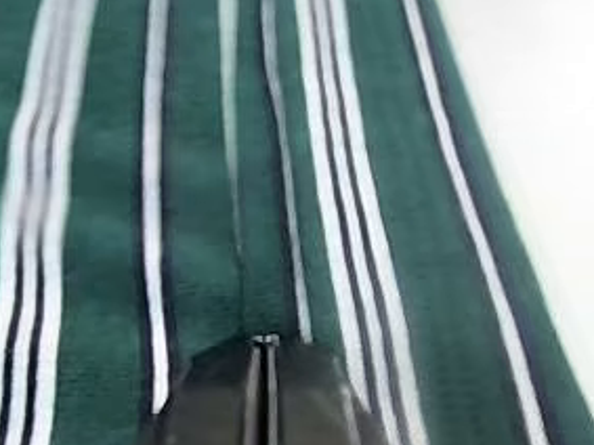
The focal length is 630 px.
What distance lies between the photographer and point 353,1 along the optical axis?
0.515 ft

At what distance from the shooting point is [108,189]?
11.9cm

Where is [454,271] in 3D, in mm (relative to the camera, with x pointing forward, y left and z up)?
(110, -27, -9)

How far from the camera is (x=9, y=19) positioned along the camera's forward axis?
0.15 m

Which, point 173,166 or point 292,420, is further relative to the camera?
point 173,166

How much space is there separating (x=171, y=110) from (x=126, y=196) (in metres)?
0.03

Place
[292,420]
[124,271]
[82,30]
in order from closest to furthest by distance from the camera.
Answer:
[292,420] < [124,271] < [82,30]

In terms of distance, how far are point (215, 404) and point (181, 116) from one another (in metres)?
0.08

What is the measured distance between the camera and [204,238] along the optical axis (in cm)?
11.3

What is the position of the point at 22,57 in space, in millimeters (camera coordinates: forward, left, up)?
(142, 62, 37)

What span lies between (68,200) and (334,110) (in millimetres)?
55

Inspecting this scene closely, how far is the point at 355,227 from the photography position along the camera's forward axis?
4.44 inches

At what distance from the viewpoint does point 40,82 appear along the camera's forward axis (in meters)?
0.14

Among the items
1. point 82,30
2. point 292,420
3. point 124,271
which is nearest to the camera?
point 292,420

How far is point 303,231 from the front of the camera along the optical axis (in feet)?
0.37

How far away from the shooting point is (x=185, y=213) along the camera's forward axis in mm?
117

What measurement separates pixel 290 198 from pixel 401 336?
3.2 cm

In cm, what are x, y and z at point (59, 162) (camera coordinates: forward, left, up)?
(12.2, 4.6, 1.2)

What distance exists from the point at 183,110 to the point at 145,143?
1.3 cm

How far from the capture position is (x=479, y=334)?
10.4cm
